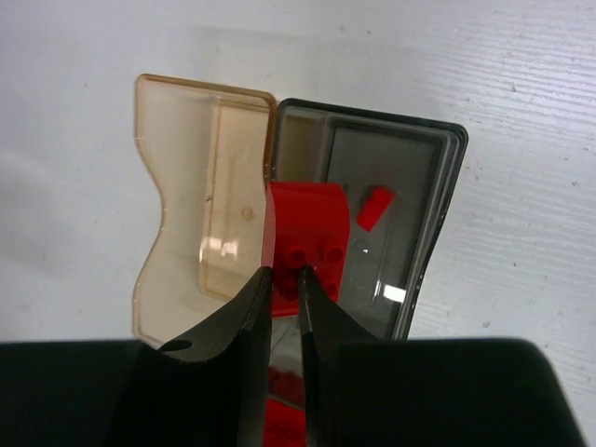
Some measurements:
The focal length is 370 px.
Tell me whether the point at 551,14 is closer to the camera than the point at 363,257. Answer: Yes.
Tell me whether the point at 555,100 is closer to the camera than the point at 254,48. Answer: Yes.
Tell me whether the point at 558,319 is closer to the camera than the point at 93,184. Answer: Yes.
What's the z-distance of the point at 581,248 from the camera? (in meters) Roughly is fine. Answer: About 0.19 m.
